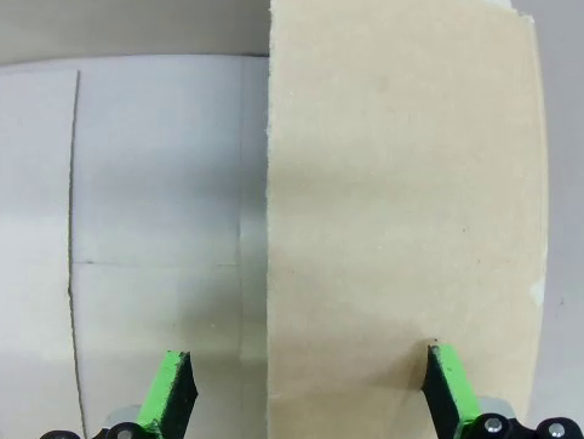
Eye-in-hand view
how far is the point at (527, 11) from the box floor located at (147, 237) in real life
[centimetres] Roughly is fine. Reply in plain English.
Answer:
The distance separating the box floor located at (147, 237) and the point at (527, 11) is roughly 32 centimetres.
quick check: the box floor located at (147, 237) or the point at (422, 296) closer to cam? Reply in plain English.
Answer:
Of the box floor located at (147, 237) and the point at (422, 296), the lower depth value goes to the point at (422, 296).
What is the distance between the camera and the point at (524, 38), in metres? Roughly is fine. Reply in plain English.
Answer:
The point at (524, 38) is at a depth of 0.16 metres.
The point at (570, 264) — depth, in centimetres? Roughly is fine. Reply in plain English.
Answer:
The camera is separated from the point at (570, 264) by 29 centimetres.
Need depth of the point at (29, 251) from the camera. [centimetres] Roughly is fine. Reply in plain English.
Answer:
The z-distance from the camera to the point at (29, 251) is 23 centimetres.
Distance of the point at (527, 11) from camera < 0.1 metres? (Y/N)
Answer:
N
